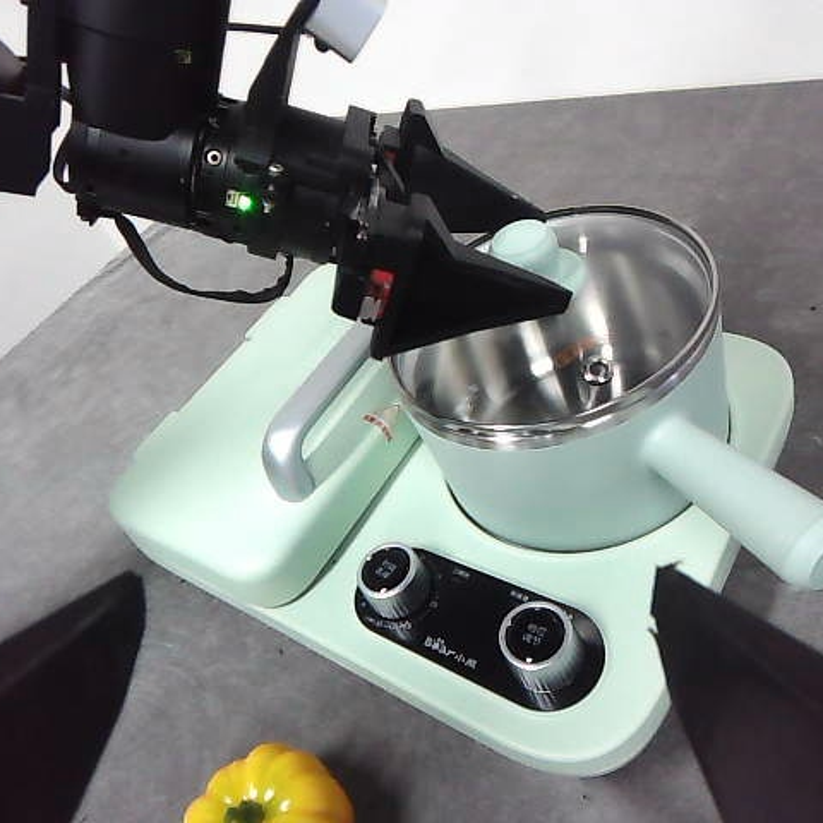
### Relative to where the hand is now, is the pumpkin at pixel (268, 792) left or right? Tell me briefly.
Looks like left.

### would 14 inches of forward travel leave the gripper short of the pumpkin at pixel (268, 792)
no

